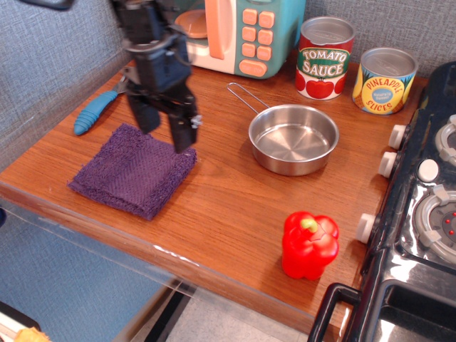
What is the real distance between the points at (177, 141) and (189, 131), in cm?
1.7
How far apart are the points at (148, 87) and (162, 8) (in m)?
0.076
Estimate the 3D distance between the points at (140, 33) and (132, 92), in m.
0.080
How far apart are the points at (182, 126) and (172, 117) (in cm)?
1.2
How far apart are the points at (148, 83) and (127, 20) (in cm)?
6.1
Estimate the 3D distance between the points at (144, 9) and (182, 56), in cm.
6.2
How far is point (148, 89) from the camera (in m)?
0.403
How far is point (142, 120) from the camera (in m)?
0.455
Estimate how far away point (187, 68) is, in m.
0.414
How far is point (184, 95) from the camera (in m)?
0.391
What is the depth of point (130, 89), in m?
0.434
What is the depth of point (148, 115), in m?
0.458
